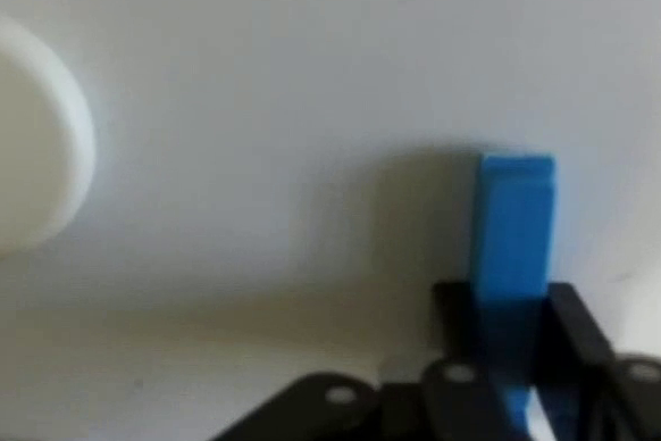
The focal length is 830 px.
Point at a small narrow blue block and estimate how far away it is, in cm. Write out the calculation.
Pixel: (511, 180)
Edge pixels: (471, 285), (546, 292)
Apparent size = √((546 − 471)² + (292 − 285)²) = 75 px
Physical size ≈ 1.4 cm
Depth = focal length × physical size ÷ apparent size = 830 × 1.4 ÷ 75 = 15.5 cm
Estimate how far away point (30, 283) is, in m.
0.17
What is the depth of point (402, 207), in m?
0.16
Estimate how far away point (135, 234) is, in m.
0.16
